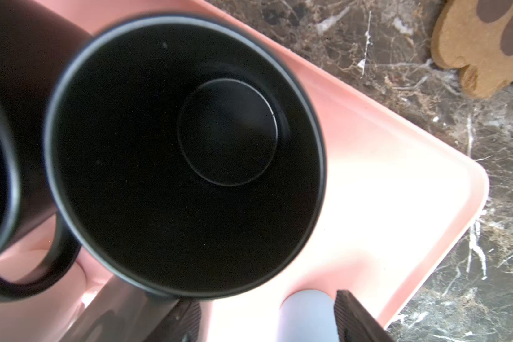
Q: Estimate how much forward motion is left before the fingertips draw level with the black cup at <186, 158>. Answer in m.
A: 0.080
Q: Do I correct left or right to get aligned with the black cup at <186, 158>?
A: left
